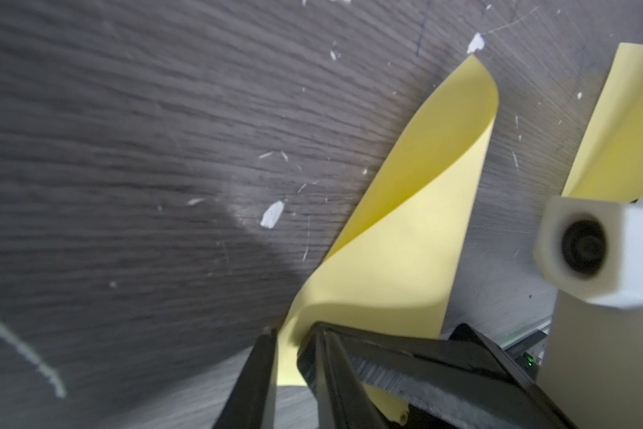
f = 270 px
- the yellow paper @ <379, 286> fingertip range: 4.2 cm
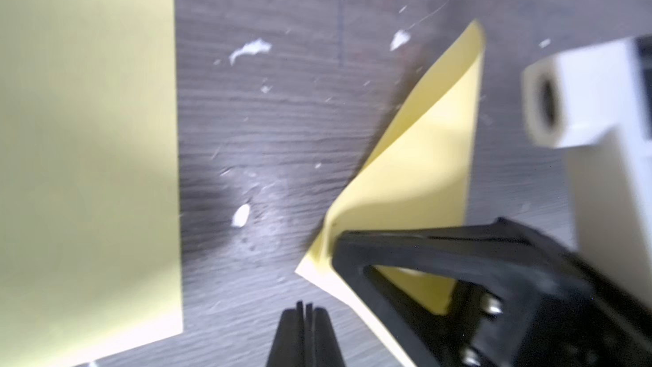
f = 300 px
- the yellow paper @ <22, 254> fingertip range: 8.5 cm
